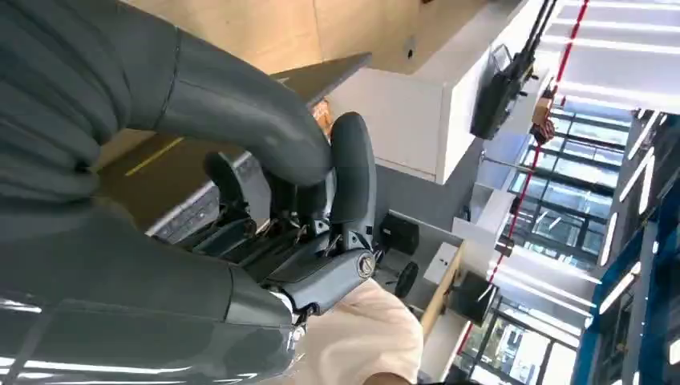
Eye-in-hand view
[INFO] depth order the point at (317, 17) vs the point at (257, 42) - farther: The point at (317, 17).
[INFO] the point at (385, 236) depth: 360 cm.
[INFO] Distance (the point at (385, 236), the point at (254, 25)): 321 cm.
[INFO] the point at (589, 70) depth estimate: 402 cm.
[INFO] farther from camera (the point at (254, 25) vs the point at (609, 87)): The point at (609, 87).
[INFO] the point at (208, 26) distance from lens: 46 cm.
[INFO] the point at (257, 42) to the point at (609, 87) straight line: 480 cm.
